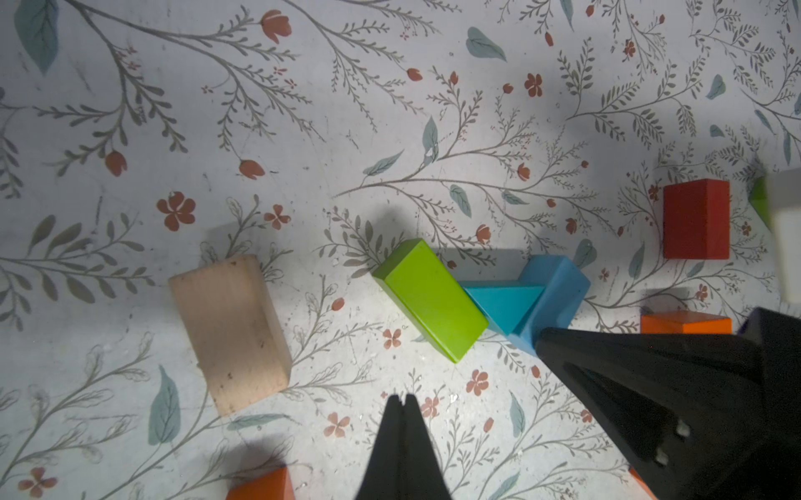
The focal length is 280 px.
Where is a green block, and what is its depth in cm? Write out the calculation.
Position in the image: (413, 276)
Endpoints: (410, 319), (455, 280)
Apparent size = √((455 - 410)² + (319 - 280)²) = 60 px
Physical size ≈ 3.1 cm
Distance = focal length · physical size / apparent size = 280 · 3.1 / 60 = 14.5 cm
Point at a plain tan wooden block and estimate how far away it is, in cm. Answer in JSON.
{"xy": [226, 309], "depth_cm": 11.7}
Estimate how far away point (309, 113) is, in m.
0.15
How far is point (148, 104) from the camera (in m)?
0.13
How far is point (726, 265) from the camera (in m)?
0.27
